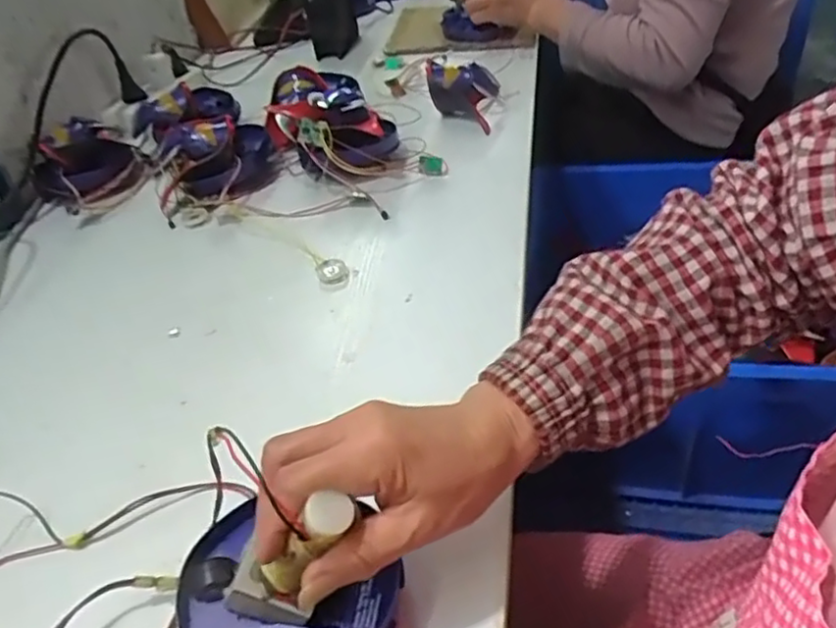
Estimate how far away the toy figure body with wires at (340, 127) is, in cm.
74.9
